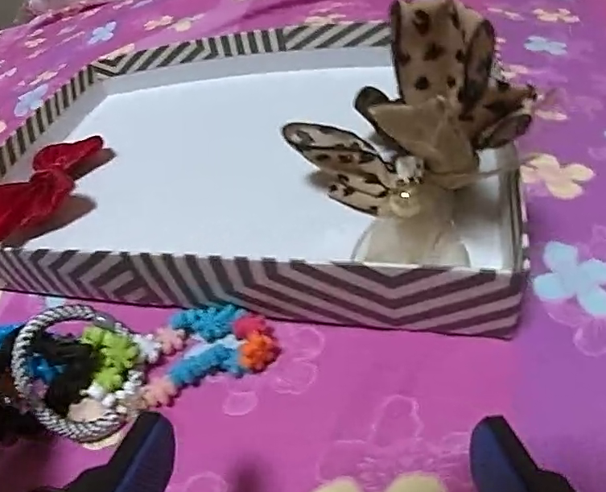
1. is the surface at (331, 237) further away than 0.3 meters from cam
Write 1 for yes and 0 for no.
0
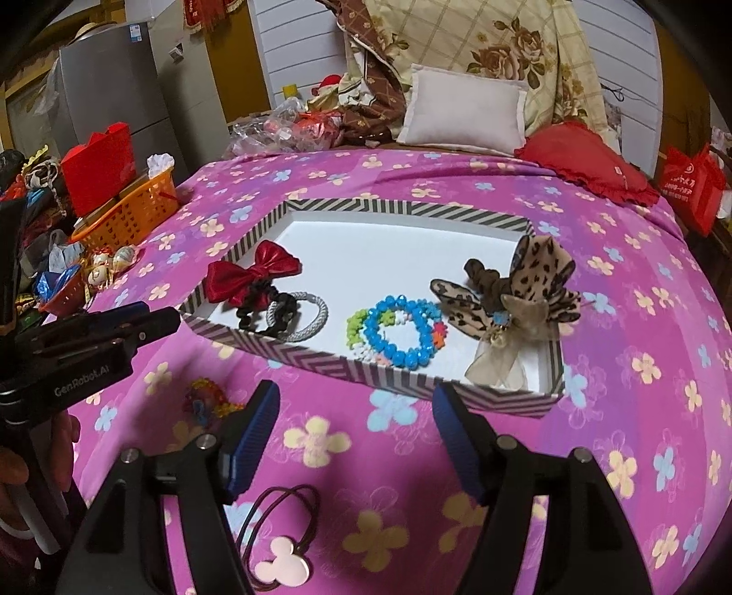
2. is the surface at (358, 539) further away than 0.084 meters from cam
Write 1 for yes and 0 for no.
1
